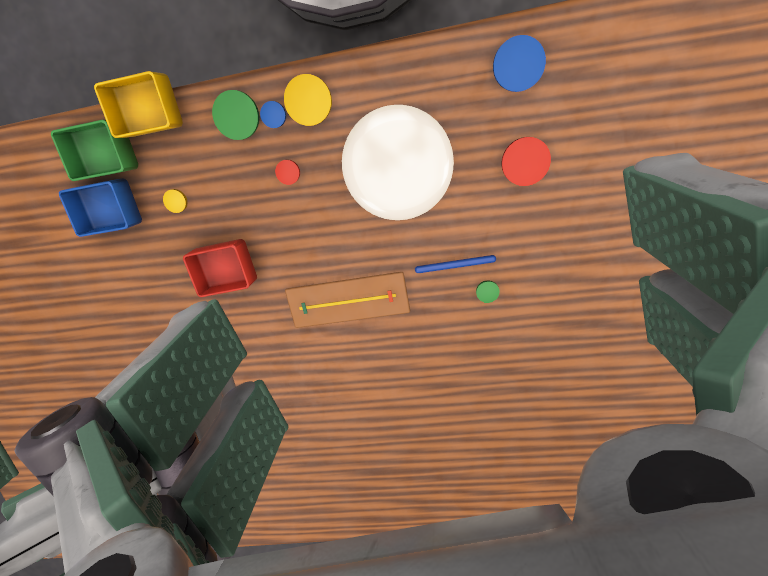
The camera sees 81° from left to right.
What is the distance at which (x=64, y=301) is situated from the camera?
867mm

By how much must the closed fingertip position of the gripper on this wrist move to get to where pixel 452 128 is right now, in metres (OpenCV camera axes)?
(0.094, -0.257, 0.568)

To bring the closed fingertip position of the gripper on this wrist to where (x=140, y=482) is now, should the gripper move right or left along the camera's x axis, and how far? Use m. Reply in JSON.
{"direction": "left", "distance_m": 0.054}

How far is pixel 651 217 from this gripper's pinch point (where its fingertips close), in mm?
60

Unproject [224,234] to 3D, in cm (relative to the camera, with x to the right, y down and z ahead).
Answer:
(-28.2, -9.5, 79.0)

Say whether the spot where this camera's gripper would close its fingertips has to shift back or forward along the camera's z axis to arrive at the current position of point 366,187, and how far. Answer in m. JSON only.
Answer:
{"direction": "forward", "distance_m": 0.600}

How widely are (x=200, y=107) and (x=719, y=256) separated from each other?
78.2cm

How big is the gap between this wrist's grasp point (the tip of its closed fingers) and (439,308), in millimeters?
686

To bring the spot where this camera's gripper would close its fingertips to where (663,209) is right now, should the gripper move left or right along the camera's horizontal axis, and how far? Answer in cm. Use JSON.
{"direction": "right", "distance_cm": 4.5}

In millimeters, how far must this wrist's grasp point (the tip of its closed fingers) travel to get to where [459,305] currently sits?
686

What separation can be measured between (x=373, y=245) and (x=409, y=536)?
73.9 centimetres

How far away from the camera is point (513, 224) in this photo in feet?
2.435

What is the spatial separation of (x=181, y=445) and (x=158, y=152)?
2.527ft

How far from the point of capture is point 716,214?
7.5 cm

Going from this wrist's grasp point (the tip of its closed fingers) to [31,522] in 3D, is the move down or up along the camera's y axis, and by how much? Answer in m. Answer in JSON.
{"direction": "down", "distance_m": 0.053}

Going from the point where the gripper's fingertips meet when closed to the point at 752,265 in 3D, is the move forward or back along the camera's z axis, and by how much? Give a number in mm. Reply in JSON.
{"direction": "back", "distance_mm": 59}

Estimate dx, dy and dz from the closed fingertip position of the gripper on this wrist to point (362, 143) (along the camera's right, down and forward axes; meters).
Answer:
(-0.046, -0.236, 0.575)

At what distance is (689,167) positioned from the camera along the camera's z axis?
0.299 feet

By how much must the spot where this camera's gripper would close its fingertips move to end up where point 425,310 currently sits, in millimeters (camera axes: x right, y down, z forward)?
(63, 32, 683)

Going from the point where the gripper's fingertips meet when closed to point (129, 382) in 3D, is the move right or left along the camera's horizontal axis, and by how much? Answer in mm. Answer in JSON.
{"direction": "left", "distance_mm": 67}
